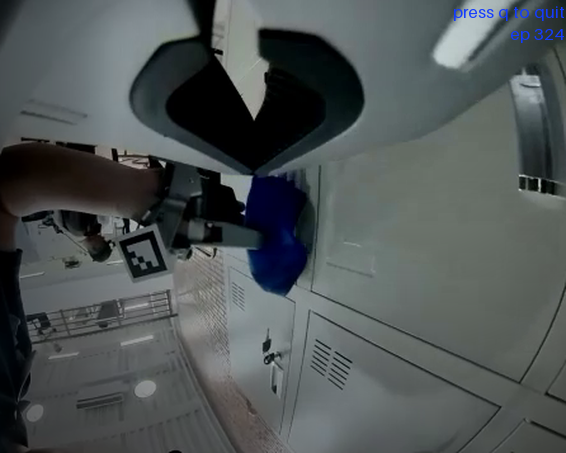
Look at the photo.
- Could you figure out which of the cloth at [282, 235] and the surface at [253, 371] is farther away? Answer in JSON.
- {"result": "surface at [253, 371]"}
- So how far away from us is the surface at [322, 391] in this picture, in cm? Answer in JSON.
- {"result_cm": 23.8}
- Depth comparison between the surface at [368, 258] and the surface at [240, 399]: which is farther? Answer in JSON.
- {"result": "surface at [240, 399]"}
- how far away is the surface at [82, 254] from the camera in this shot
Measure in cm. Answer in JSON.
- {"result_cm": 307.7}
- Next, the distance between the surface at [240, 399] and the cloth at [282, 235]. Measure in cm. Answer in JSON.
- {"result_cm": 252.7}
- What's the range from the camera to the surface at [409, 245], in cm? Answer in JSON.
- {"result_cm": 16.9}
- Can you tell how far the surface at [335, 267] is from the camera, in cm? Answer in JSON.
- {"result_cm": 23.4}
